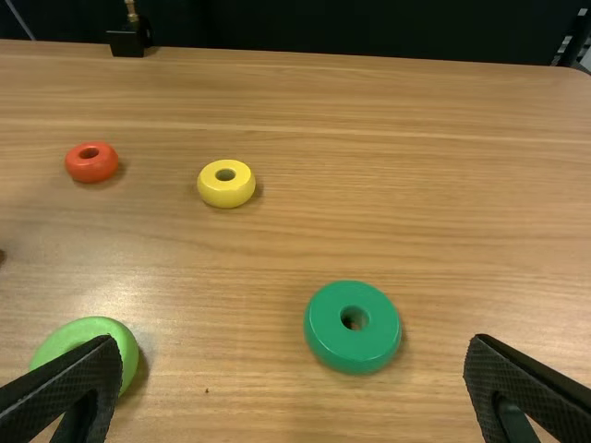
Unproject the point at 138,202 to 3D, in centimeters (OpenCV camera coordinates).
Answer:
(-12.8, -1.7, 30.2)

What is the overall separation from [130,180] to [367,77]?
347mm

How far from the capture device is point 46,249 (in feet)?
0.862

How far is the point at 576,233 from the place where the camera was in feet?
0.967

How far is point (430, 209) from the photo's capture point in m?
0.310

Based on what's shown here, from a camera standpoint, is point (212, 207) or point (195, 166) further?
point (195, 166)

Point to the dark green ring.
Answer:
(352, 327)

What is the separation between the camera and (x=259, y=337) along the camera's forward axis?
0.723ft

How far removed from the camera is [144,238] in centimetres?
27.4

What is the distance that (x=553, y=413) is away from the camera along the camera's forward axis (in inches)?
2.46

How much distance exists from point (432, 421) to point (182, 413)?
133mm

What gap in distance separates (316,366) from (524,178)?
285mm

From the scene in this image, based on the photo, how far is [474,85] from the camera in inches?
19.41

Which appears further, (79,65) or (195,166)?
(79,65)

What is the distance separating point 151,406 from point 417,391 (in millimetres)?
146

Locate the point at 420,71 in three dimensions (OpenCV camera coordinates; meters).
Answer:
(0.190, -0.221, 0.518)

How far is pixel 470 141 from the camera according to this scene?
39.0cm

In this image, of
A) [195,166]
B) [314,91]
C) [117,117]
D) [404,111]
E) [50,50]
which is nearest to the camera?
[195,166]
